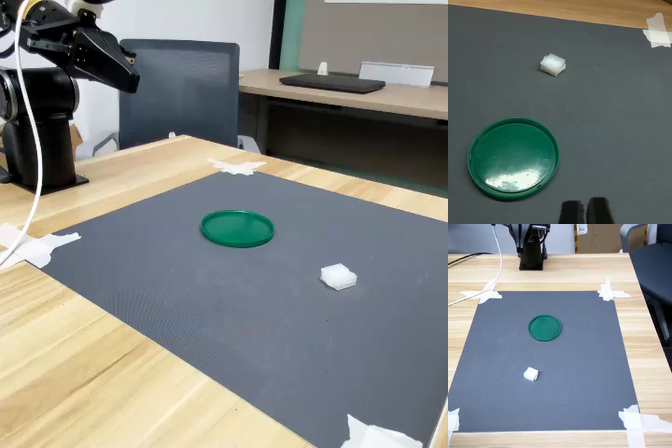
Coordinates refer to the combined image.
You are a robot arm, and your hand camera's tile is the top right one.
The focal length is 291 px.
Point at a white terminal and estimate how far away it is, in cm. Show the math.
Position in the image: (553, 65)
Edges: (542, 59), (564, 70)
Size in pixels = sqrt((564 - 542)^2 + (70 - 59)^2) = 25 px
Physical size: about 3.0 cm
Depth = focal length * physical size / size in pixels = 291 * 3.0 / 25 = 34.9 cm
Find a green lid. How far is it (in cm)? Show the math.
Position in the image: (513, 158)
Edges: (473, 180), (553, 136)
Size in pixels = sqrt((553 - 473)^2 + (180 - 136)^2) = 91 px
Physical size: about 8.7 cm
Depth = focal length * physical size / size in pixels = 291 * 8.7 / 91 = 27.8 cm
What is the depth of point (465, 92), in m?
0.339
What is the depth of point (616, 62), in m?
0.403
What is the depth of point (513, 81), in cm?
35.8
